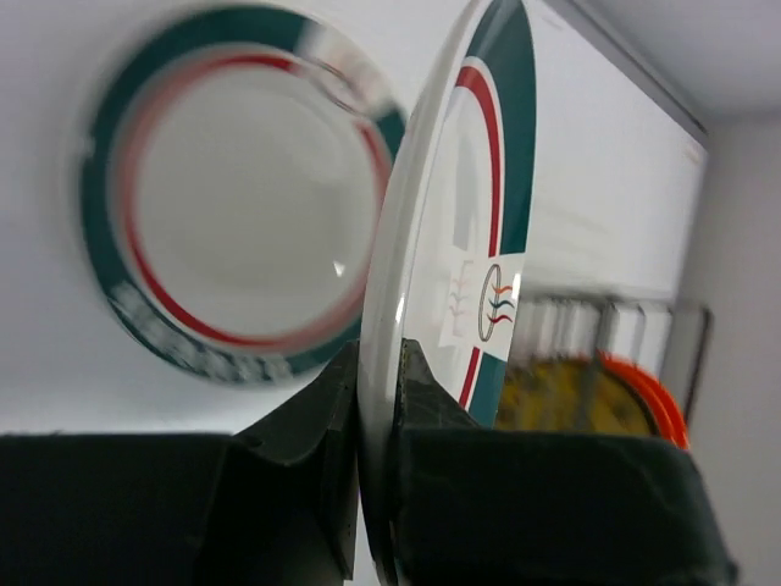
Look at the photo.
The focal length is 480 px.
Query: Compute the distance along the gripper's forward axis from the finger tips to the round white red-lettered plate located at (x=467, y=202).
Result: Approx. 7.5cm.
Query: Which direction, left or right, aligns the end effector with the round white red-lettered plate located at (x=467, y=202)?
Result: Easy: right.
